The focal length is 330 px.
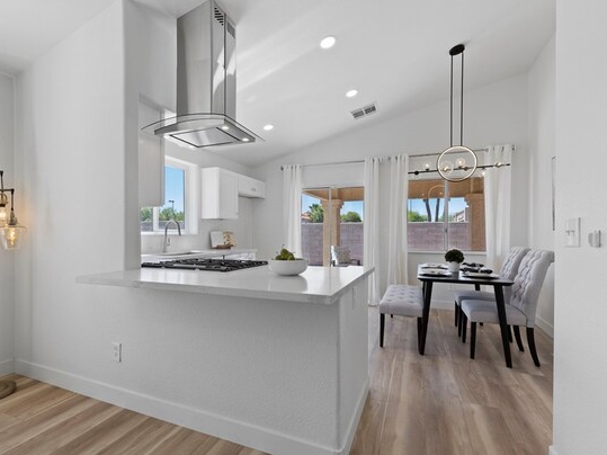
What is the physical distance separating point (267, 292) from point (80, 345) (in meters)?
1.80

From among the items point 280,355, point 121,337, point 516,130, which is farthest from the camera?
point 516,130

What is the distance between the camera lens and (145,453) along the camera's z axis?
164cm

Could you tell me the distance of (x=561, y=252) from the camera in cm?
153

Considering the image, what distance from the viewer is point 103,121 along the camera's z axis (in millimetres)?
2146

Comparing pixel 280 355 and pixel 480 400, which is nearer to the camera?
pixel 280 355

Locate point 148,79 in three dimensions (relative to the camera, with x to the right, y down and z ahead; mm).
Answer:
(-1105, -1047, 2282)

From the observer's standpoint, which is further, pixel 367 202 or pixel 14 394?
pixel 367 202

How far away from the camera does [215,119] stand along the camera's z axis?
81.1 inches

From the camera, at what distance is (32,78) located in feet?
8.24

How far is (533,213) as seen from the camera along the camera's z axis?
452cm

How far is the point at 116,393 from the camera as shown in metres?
2.08

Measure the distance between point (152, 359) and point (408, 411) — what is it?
1.64m

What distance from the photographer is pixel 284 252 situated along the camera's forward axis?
73.2 inches

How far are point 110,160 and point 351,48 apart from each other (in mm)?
2365

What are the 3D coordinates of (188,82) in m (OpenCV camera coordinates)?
(-0.80, -1.00, 2.25)

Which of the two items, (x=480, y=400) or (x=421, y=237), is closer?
(x=480, y=400)

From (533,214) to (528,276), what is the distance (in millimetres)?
1877

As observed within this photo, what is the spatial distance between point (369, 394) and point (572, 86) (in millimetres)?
2103

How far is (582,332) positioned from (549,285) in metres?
3.11

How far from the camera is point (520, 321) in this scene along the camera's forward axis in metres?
2.96

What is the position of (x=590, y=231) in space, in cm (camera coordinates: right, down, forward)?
(109, 2, 129)

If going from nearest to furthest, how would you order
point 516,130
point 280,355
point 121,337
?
point 280,355 → point 121,337 → point 516,130
